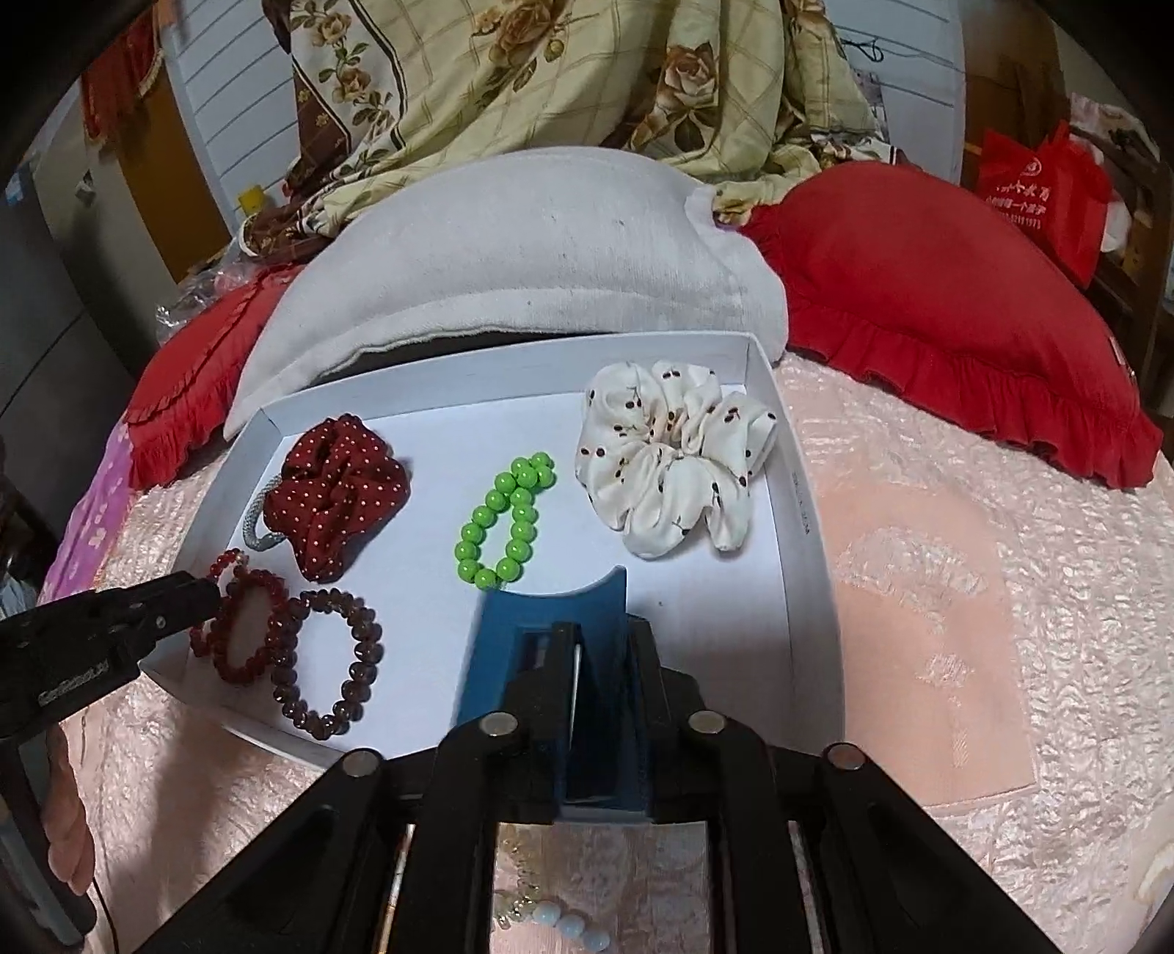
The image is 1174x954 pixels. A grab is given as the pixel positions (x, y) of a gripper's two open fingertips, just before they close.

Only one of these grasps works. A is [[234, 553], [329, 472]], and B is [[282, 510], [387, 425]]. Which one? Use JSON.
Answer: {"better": "B", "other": "finger_hits_object"}

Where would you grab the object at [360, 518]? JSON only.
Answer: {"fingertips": [[280, 554], [399, 450]]}

